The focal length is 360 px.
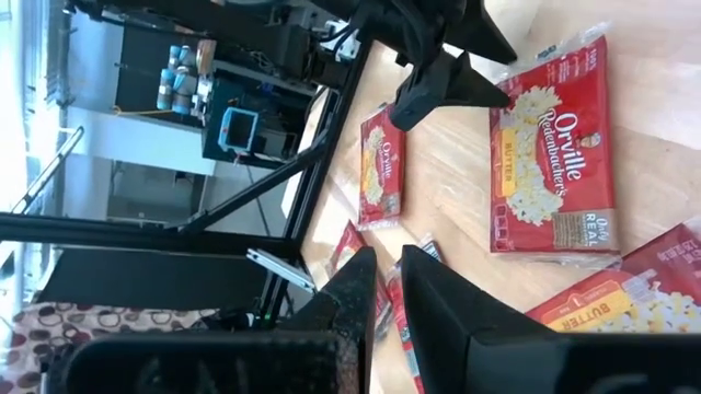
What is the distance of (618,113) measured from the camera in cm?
25.0

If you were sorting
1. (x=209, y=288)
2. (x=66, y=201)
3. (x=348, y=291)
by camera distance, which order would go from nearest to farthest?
(x=348, y=291)
(x=209, y=288)
(x=66, y=201)

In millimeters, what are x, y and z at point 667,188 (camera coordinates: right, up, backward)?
(199, 7, -220)

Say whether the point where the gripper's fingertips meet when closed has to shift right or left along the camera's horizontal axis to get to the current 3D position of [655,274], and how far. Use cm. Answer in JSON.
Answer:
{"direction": "right", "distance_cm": 17.3}

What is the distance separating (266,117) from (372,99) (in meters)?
2.15

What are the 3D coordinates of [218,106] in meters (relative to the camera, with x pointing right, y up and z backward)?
(-0.901, 0.630, -2.387)

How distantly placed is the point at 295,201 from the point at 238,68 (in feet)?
6.55

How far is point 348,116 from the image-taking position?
2.063ft

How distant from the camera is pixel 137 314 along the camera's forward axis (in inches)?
100.76

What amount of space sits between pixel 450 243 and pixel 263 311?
602mm

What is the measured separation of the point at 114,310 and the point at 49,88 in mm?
2975

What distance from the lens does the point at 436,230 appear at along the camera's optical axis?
39.6cm

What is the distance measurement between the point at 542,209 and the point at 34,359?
2.82 meters

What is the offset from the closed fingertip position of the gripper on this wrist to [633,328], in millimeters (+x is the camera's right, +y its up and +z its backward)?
(164, -61, -107)

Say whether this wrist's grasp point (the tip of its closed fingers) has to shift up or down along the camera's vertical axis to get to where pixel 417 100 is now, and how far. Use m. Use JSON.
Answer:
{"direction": "up", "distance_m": 0.093}

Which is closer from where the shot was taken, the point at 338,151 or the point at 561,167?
the point at 561,167

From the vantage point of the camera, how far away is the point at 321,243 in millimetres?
655

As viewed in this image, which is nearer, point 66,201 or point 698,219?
point 698,219

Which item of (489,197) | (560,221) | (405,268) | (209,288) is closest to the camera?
(405,268)

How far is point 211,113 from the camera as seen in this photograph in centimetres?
237.8

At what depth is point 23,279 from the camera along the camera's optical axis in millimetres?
4216

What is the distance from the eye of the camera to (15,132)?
3.65 metres

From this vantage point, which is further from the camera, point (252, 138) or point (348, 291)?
point (252, 138)

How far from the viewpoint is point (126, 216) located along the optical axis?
472.2cm

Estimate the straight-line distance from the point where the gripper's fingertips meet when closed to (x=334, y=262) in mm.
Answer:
472

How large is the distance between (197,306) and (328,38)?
276.9 cm

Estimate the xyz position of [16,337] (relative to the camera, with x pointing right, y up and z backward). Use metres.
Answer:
(-2.006, -0.828, -2.104)
